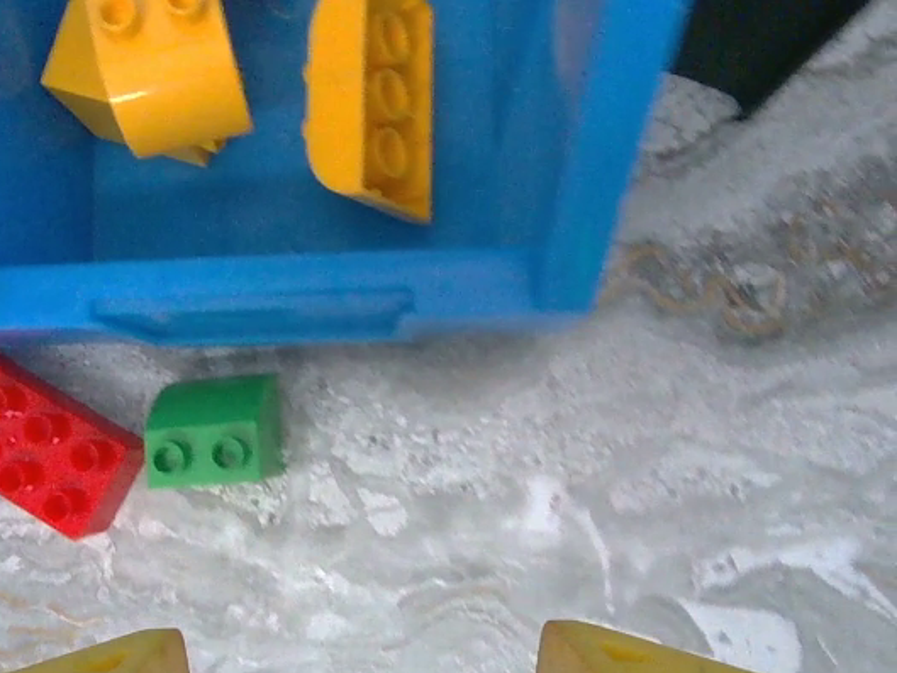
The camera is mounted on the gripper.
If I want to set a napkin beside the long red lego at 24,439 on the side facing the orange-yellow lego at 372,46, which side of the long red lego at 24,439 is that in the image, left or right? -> Right
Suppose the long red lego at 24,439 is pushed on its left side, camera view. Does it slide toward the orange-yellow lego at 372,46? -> Yes
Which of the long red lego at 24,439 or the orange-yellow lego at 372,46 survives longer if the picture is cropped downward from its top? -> The long red lego
